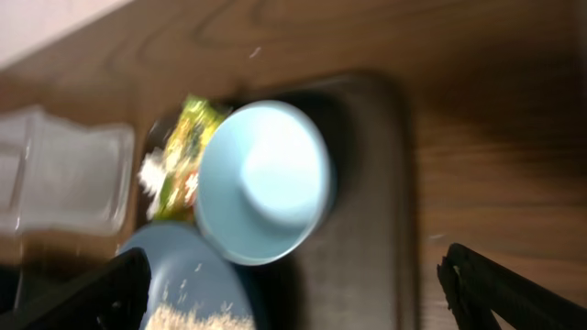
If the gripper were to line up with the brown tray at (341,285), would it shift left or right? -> right
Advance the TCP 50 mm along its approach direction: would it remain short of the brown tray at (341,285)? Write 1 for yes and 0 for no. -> 1
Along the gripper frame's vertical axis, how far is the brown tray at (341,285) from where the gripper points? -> 108 mm down
